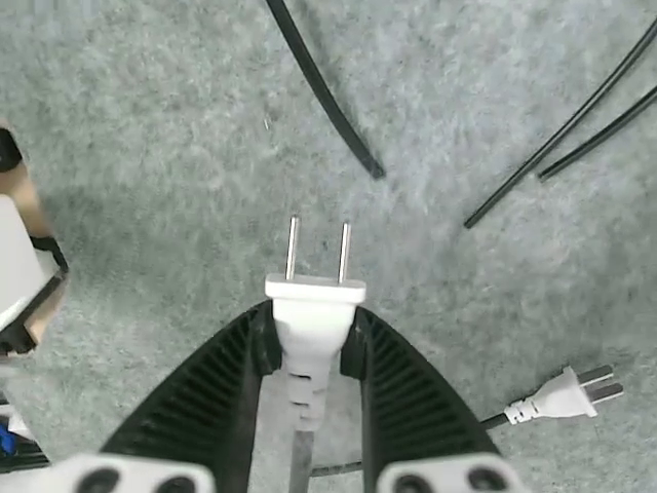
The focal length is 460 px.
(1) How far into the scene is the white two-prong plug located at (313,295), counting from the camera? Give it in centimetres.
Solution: 12.2
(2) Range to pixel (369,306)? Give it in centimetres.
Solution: 21.6
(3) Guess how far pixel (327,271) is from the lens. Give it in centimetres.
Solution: 21.0
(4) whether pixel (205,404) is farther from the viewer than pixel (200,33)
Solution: No.
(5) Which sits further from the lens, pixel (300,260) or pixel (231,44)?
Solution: pixel (300,260)
